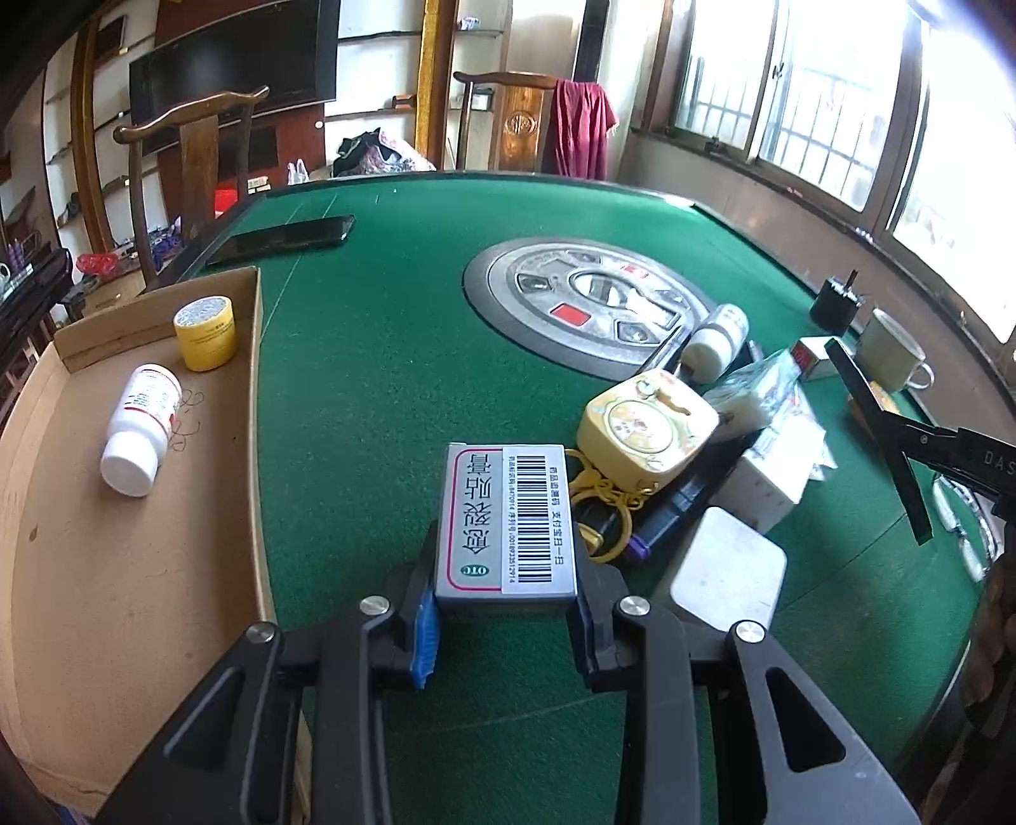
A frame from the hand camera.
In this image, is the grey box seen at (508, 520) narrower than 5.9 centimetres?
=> Yes.
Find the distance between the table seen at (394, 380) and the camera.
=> 20.5 centimetres.
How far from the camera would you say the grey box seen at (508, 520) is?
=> 9.2 centimetres.
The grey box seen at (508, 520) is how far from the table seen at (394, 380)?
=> 13.7 centimetres.
